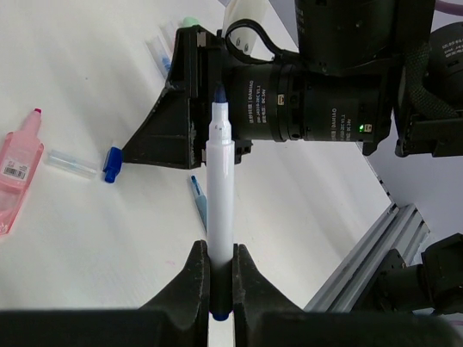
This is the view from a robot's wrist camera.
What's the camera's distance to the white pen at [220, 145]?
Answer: Roughly 102 millimetres.
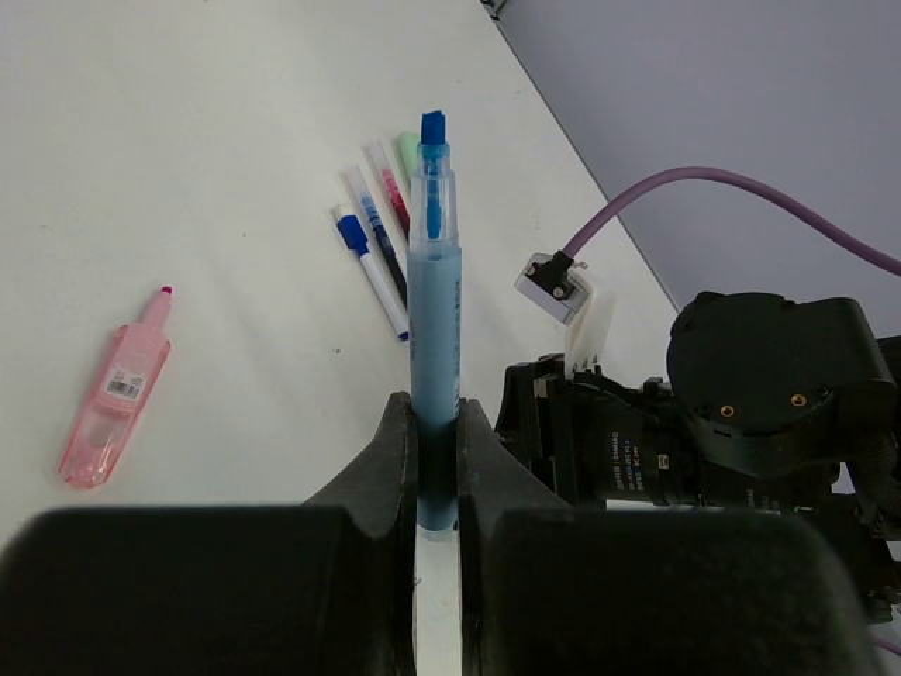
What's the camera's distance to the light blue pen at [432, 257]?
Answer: Roughly 104 millimetres.
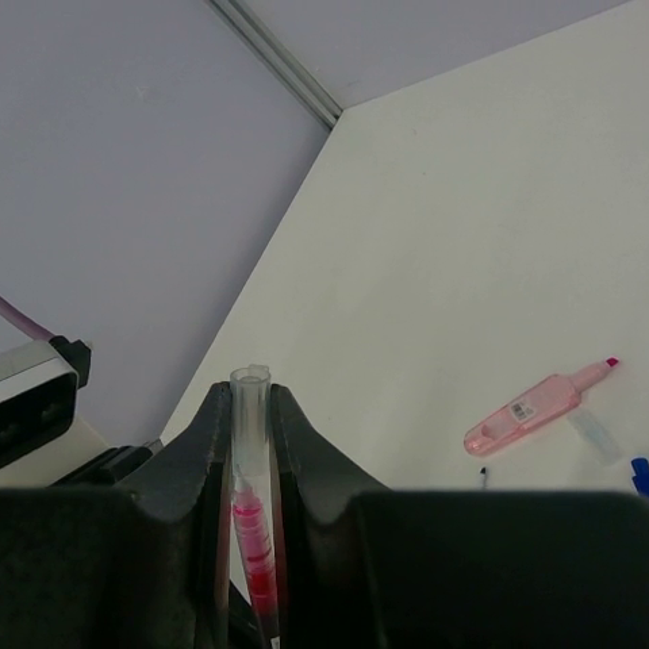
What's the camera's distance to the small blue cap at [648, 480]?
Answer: Roughly 299 millimetres.
